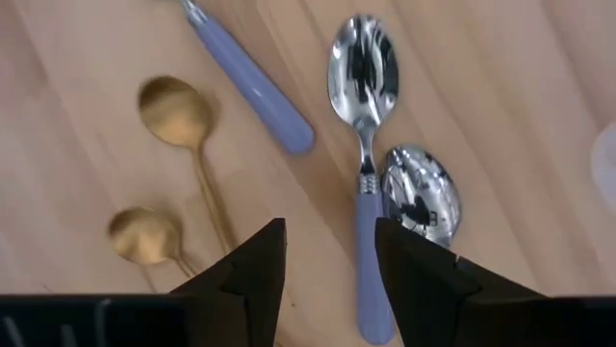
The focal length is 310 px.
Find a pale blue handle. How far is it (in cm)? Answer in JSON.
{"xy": [285, 123], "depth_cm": 16.3}
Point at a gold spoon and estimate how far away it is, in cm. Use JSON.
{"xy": [144, 231], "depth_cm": 17.6}
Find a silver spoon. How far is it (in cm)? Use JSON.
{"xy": [422, 203], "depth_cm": 15.0}
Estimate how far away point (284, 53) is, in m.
0.16
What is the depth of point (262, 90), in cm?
16.2
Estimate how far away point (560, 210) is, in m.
0.15
